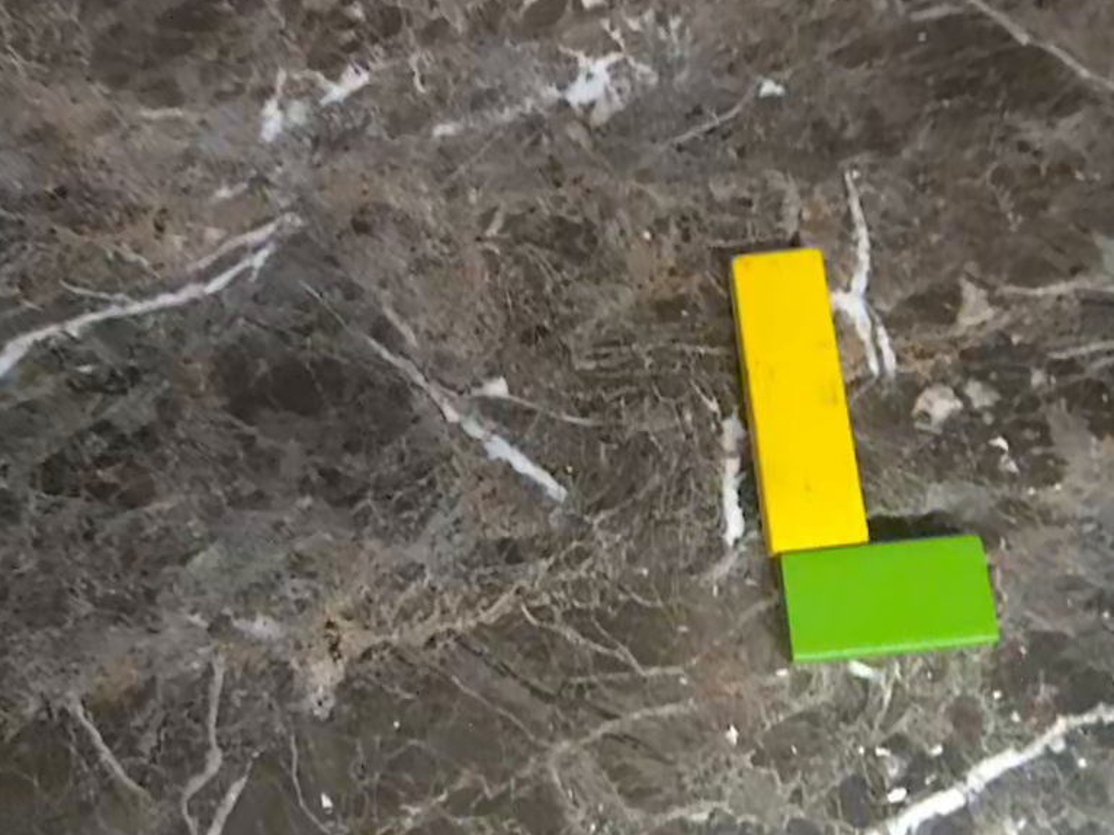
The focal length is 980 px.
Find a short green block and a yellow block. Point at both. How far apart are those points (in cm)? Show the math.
Short green block: at (888, 599), depth ≈ 28.3 cm
Yellow block: at (811, 495), depth ≈ 29.4 cm
Difference across the image ≈ 3.4 cm
Depth difference = 29.4 - 28.3 = 1.1 cm
Straight-line distance = √(difference across the image² + depth difference²) = √(3.4² + 1.1²) = 3.6 cm
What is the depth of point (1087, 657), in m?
0.292
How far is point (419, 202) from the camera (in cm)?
34.3
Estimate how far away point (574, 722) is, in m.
0.291
